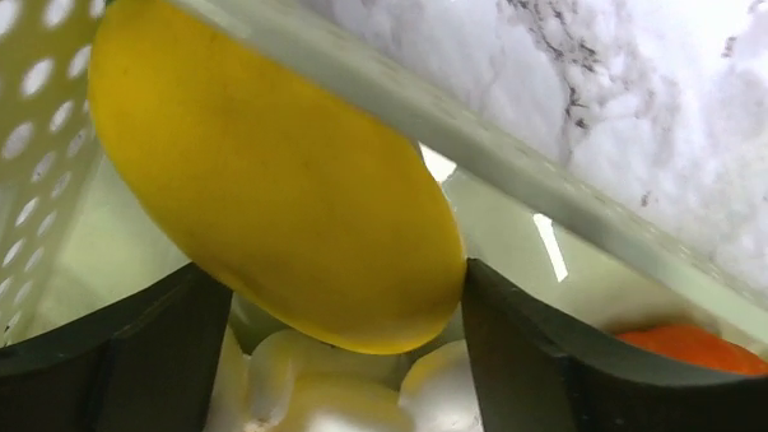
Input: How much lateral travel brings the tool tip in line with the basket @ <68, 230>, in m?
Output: Best guess: 0.091 m to the left.
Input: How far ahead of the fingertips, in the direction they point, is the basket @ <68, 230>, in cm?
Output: Something like 1.8 cm.
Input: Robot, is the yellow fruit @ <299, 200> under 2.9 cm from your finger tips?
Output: no
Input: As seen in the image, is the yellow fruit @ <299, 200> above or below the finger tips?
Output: In the image, the yellow fruit @ <299, 200> is above the finger tips.
